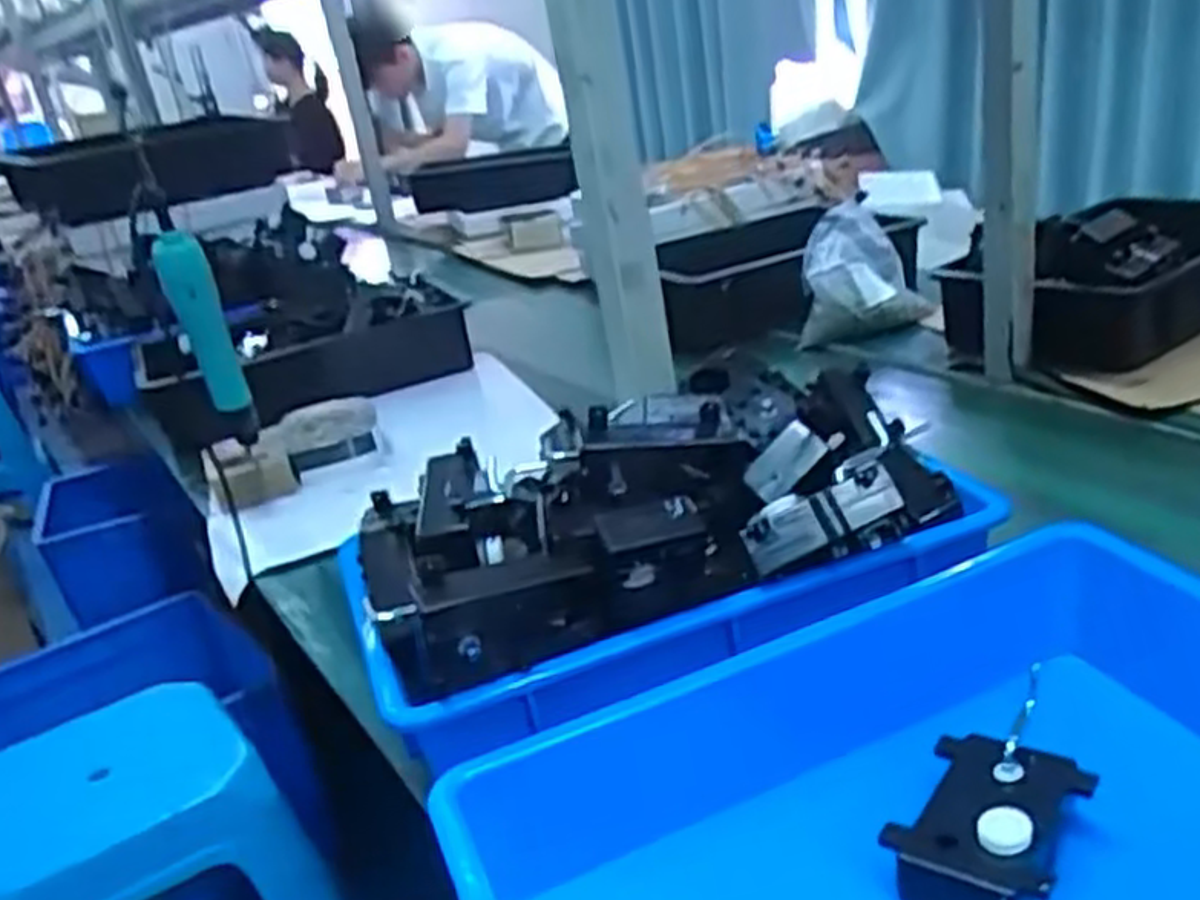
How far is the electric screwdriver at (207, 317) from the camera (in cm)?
93.5
